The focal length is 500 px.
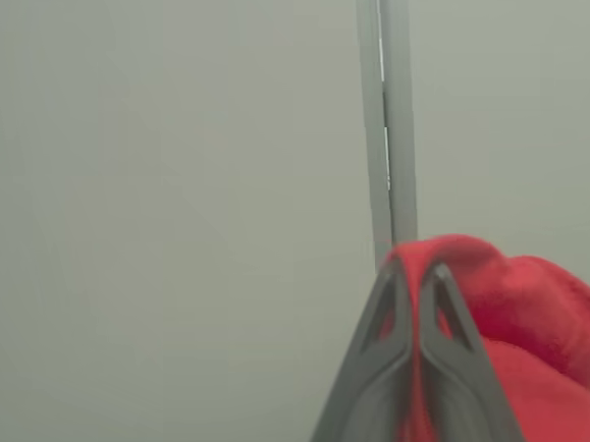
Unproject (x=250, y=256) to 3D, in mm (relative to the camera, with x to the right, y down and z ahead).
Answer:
(-54, 45, 678)

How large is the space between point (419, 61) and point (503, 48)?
0.142 m

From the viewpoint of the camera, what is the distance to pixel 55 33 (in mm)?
594

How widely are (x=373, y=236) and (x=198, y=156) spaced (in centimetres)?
25.3

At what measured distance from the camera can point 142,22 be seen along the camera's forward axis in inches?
24.03

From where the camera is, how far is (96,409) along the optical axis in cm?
66.1

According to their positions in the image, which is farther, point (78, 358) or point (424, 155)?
point (424, 155)

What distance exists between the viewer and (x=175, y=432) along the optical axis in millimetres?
688

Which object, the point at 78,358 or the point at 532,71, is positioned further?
the point at 532,71

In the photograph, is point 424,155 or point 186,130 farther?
point 424,155

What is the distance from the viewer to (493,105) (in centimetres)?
72.4

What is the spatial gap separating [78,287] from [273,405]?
28.7 centimetres

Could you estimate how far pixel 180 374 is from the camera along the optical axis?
679 mm

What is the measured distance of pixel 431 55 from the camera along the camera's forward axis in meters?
0.694

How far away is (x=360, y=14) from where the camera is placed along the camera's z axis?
663mm

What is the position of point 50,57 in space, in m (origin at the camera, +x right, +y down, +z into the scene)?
(-0.247, -0.170, 0.596)

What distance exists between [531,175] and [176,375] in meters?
0.593

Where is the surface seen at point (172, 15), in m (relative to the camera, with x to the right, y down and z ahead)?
(-0.132, -0.230, 0.616)

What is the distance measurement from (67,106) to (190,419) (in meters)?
0.401

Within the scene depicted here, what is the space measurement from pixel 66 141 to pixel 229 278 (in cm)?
23.3

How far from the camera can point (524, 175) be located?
0.753m
